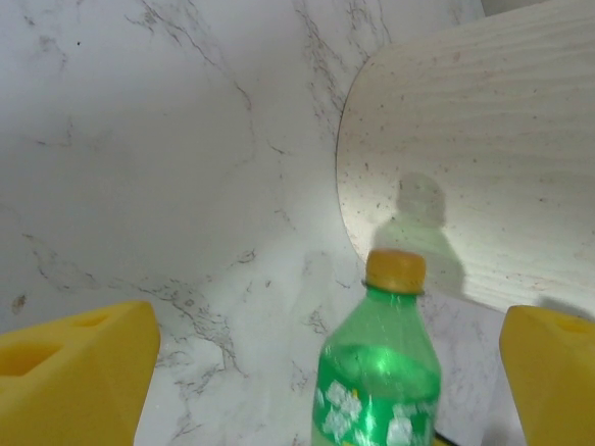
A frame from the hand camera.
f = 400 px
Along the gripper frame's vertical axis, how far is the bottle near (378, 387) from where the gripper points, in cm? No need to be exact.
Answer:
The up/down offset of the bottle near (378, 387) from the tool axis, in the gripper's own frame, is 9cm down.
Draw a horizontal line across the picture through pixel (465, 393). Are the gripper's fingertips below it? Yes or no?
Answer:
No.
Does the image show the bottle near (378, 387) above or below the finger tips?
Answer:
The bottle near (378, 387) appears below the finger tips in the image.
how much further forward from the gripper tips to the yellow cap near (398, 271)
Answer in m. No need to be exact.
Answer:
Around 0.08m forward.
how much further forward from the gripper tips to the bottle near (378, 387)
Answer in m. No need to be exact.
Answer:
Around 0.05m forward.
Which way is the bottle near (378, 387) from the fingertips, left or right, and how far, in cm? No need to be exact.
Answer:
It's 2cm to the right.
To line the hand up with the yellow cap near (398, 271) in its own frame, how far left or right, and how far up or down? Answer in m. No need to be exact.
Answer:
Move the gripper 0.03m to the right and 0.05m down.
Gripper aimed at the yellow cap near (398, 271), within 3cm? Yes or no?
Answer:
no
